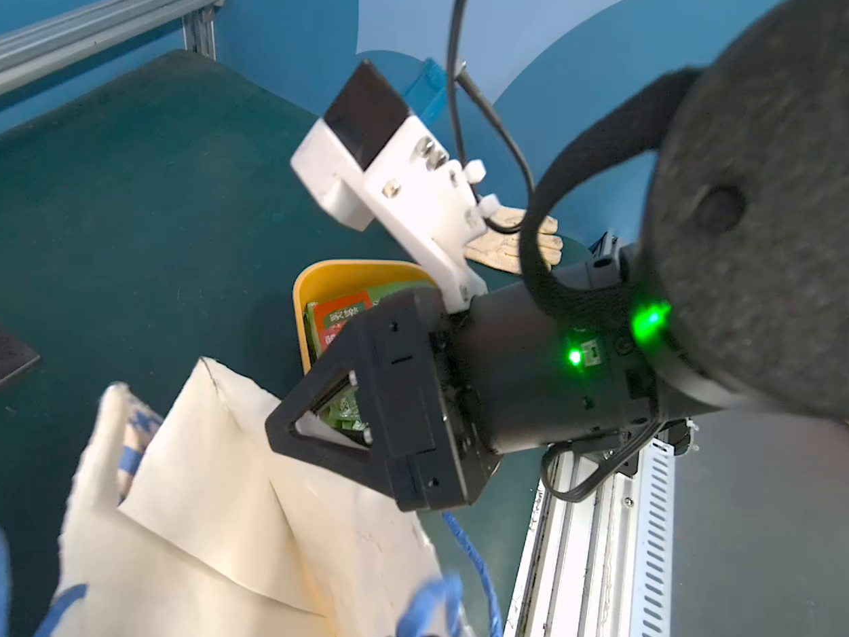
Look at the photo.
Depth-wise, along the approach, the yellow tray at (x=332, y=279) lies in front of the fingers by 39.8 cm.
In the photo, the yellow tray is found to the left of the gripper.
